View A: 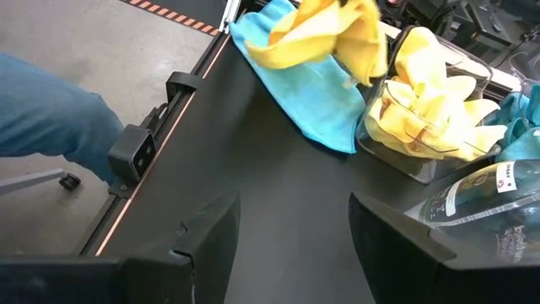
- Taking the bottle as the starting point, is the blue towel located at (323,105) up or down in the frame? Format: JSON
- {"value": "up"}
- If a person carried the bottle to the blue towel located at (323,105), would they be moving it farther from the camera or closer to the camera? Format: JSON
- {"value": "farther"}
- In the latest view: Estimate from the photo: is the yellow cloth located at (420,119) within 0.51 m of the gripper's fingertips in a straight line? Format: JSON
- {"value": true}
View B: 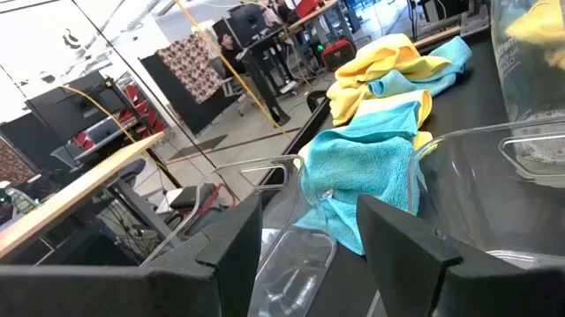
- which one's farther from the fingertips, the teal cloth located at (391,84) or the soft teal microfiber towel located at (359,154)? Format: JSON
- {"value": "teal cloth"}
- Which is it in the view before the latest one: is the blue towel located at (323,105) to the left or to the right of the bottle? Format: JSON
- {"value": "left"}
